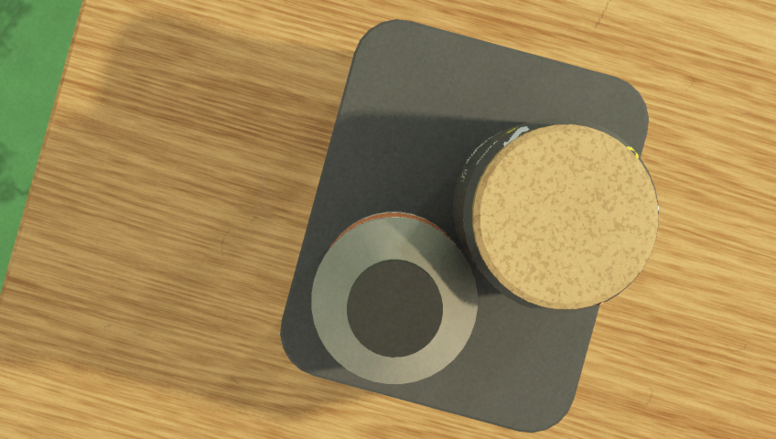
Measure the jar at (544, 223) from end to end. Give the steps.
True span ≈ 6.2 cm
Opposite edges: (484, 275), (632, 149)
Span in pixels = √((632 - 484)² + (275 - 149)²) = 194 px
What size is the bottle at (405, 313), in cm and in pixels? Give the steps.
True span ≈ 5.5 cm
Opposite edges: (339, 236), (448, 363)
Span in pixels = √((448 - 339)² + (363 - 236)²) = 167 px
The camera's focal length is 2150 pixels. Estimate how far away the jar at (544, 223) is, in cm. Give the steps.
Distance from the camera = focal length · true span / span in pixels = 2150 · 6.2 / 194 = 68.7 cm
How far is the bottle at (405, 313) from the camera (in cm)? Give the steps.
Distance from the camera = focal length · true span / span in pixels = 2150 · 5.5 / 167 = 70.8 cm
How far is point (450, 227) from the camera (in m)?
0.790
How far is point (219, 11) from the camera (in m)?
1.006
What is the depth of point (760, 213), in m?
1.009
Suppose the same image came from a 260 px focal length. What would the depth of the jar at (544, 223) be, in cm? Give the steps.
Distance from the camera = focal length · true span / span in pixels = 260 · 6.2 / 194 = 8.3 cm
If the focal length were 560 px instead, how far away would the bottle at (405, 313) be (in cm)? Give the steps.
Distance from the camera = focal length · true span / span in pixels = 560 · 5.5 / 167 = 18.4 cm
